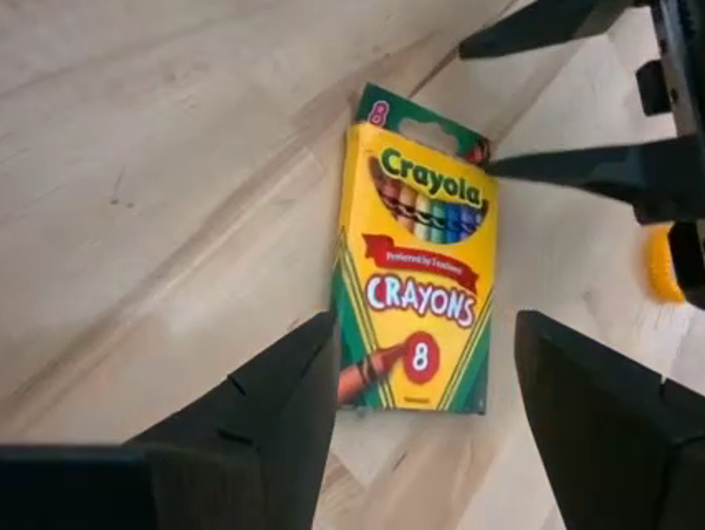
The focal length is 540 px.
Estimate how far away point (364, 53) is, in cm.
20.5
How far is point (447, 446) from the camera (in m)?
0.204
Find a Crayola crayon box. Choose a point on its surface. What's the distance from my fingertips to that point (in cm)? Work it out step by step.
Where the fingertips would meet: at (433, 330), depth ≈ 11.0 cm
Crayola crayon box: at (417, 221), depth ≈ 19.7 cm
Forward = object depth − fingertip depth = 19.7 − 11.0 = 8.7 cm
Right of the fingertips ≈ 0.2 cm
Down from the fingertips ≈ -2.5 cm
Straight-line distance = √(forward² + right² + down²) = √(8.7² + 0.2² + (-2.5)²) = 9.1 cm
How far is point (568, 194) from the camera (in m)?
0.273
